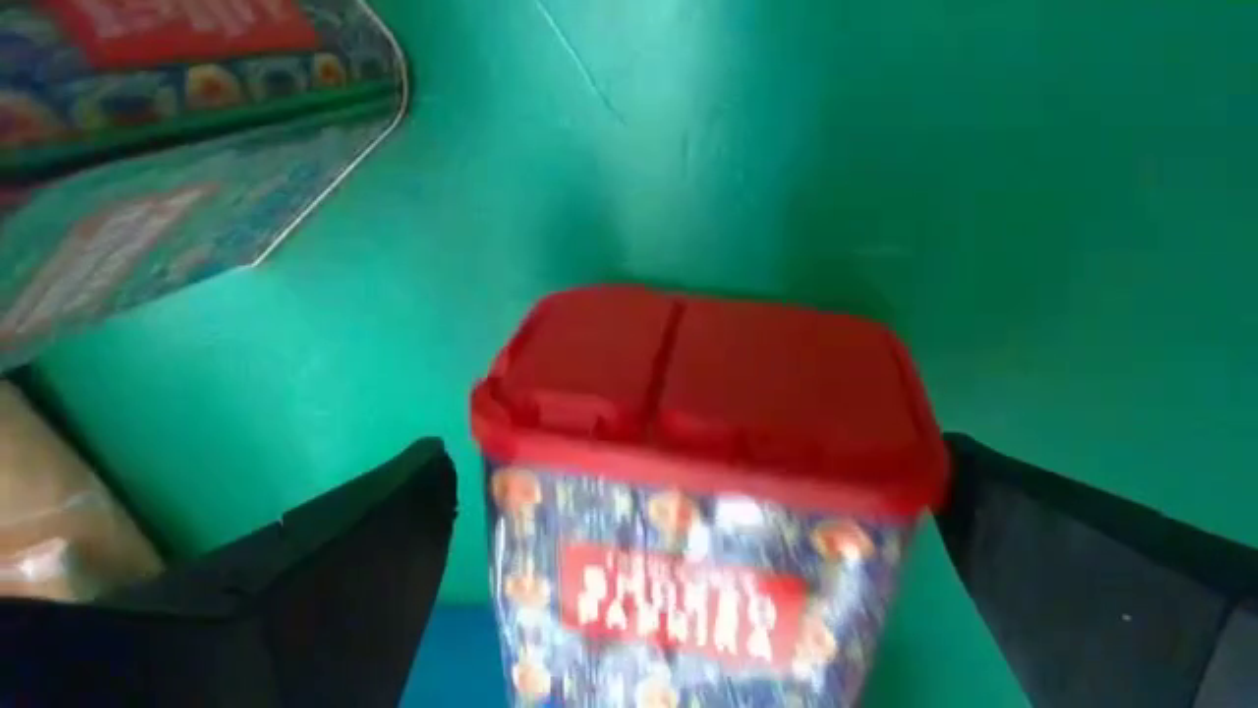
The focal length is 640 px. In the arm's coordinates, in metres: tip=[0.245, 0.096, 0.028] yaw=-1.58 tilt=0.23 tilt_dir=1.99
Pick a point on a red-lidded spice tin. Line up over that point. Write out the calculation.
Red-lidded spice tin: pixel (706, 494)
Where the gripper would land: (693, 473)
Gap right in the image ≈ 0.004 m
Gap up in the image ≈ 0.015 m, ignoring height (the point only appears below the landing spot because of the viewpoint)
Image right, in the arm's axes = (cos(yaw), sin(yaw)) = (cos(-1.58), sin(-1.58)) = (-0.009, -1.000)
Image up, in the arm's axes = (-sin(yaw), cos(yaw)) = (1.000, -0.009)
Move = gap right × image right + gap up × image up = 0.004 × (-0.009, -1.000) + 0.015 × (1.000, -0.009) = (0.015, -0.004) m
New position = tip + move = (0.245, 0.096) + (0.015, -0.004) = (0.260, 0.092) m
Length of the move = √(0.015² + (-0.004)²) = 0.016 m
Already lined up (within 0.02 m)? 0.016 < 0.02, so yes
